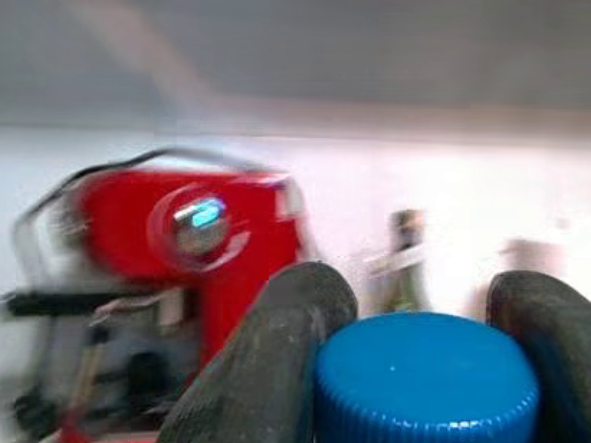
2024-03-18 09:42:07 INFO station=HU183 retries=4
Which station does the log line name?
The log line names station HU183.
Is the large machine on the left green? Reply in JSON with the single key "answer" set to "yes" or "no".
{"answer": "no"}
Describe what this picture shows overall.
A blue ridged cap is close to the camera, between two dark gripper fingers. Behind it, out of focus, a red machine with a round silver part stands on the left, and a bottle-like shape stands nearer the middle. The wall behind is pale, with a grey surface above.
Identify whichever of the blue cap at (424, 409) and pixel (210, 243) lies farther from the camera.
Pixel (210, 243).
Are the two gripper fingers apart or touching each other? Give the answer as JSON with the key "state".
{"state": "apart"}
